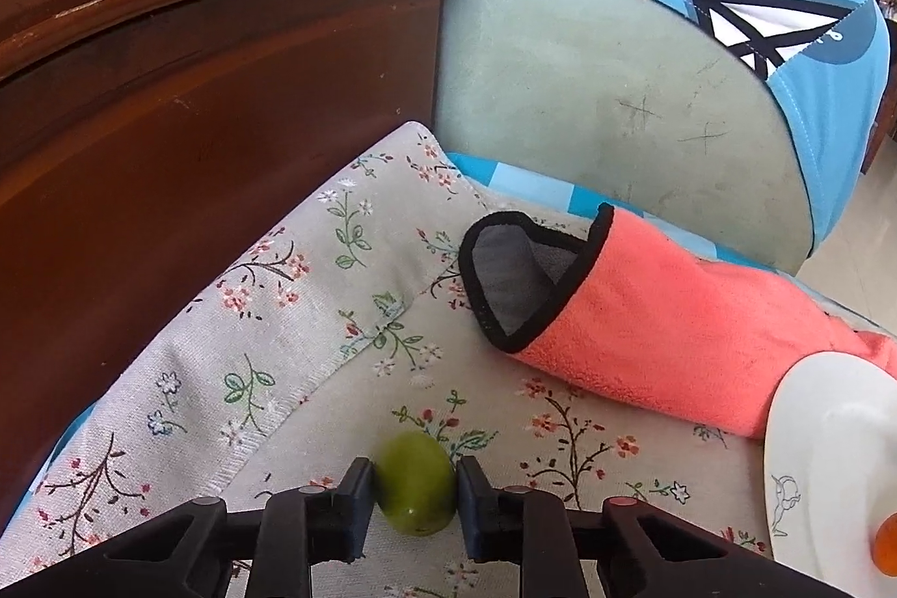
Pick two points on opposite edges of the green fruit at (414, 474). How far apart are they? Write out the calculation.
Real size ≈ 3.2 cm
Opposite edges: (412, 431), (418, 535)
Apparent size = √((418 − 412)² + (535 − 431)²) = 104 px
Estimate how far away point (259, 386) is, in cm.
18.5
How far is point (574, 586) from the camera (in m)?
0.067
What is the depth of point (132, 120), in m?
0.122
